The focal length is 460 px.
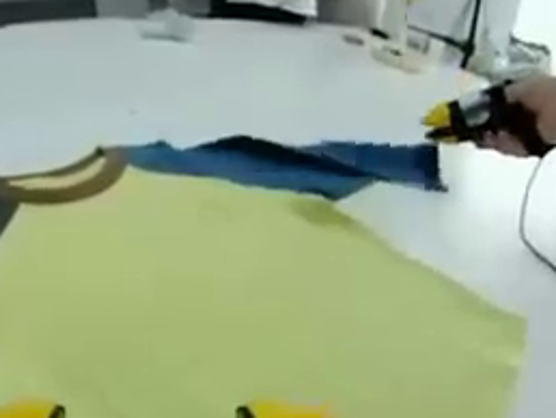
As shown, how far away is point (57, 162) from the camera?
0.40 m

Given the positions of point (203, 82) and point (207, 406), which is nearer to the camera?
point (207, 406)

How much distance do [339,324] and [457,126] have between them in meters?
0.37

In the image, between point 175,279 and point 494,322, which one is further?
point 494,322

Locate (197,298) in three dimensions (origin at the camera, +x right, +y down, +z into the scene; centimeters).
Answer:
(-5.3, 6.0, 30.1)

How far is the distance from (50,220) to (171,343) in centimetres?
14.6

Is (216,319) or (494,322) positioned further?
(494,322)

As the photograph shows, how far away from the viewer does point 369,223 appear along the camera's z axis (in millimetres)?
460

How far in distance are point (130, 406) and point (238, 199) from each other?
23.8 cm

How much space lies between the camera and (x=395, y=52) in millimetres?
1415

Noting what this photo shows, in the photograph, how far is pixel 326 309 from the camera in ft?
1.08

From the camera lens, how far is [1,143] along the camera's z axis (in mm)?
409

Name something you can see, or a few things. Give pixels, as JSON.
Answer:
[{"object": "cable", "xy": [539, 255]}]

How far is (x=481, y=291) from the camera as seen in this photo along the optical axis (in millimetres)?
409

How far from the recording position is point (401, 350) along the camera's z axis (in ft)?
1.03

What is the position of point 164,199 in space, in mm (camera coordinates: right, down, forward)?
(-98, -8, 390)

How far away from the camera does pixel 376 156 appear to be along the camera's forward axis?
0.61 metres

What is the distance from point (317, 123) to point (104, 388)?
1.746 ft
